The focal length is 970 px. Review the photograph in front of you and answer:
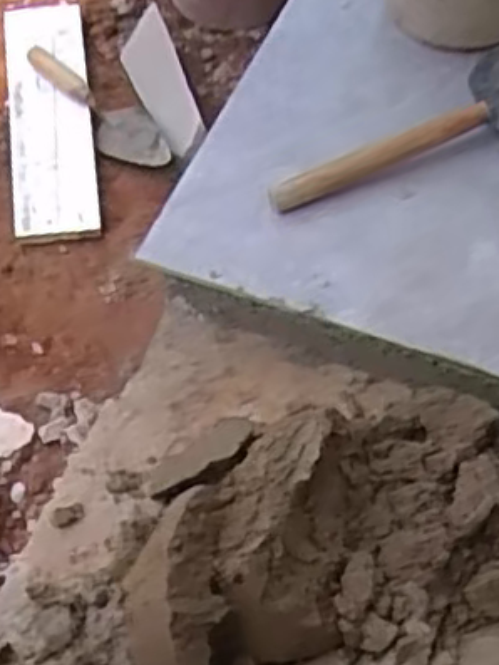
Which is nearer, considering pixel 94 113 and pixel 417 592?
pixel 417 592

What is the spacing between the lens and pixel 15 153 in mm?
1571

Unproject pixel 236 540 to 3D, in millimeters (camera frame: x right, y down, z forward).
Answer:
(-10, 156, 722)

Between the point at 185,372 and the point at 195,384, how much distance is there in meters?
0.016

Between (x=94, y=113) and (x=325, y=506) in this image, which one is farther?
(x=94, y=113)

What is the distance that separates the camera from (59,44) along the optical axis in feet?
5.451

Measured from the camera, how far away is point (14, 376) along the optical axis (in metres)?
1.383

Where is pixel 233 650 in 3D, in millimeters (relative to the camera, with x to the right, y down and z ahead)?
(-13, 243, 728)

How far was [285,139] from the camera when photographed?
3.402 feet

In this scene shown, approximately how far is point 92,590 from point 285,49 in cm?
63.0

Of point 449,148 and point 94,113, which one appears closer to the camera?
point 449,148

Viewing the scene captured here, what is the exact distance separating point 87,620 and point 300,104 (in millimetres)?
586

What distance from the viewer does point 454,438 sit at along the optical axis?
2.695 ft

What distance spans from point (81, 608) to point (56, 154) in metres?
0.918

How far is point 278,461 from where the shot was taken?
76.1 centimetres

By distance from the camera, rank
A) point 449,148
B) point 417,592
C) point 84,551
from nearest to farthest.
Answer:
1. point 417,592
2. point 84,551
3. point 449,148

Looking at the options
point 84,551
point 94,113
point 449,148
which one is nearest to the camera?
point 84,551

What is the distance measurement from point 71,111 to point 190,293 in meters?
0.742

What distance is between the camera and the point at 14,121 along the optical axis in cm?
161.7

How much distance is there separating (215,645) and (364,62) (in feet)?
2.280

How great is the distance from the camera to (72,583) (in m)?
0.818

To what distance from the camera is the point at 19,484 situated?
1.277m

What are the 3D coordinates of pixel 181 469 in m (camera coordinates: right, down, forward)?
(-0.059, 0.121, 0.853)
